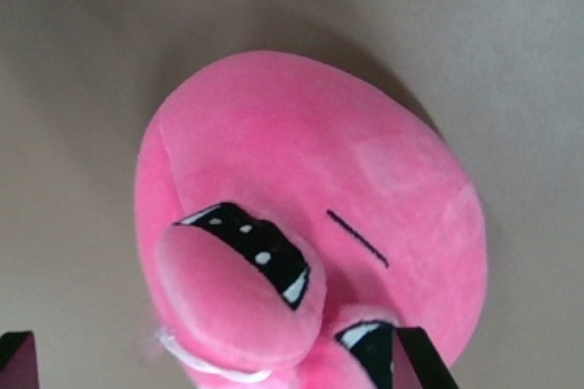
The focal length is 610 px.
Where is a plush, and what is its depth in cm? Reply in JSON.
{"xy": [309, 218], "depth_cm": 23.7}
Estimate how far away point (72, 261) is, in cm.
42.5
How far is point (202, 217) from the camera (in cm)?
21.1
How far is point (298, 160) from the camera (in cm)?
24.4
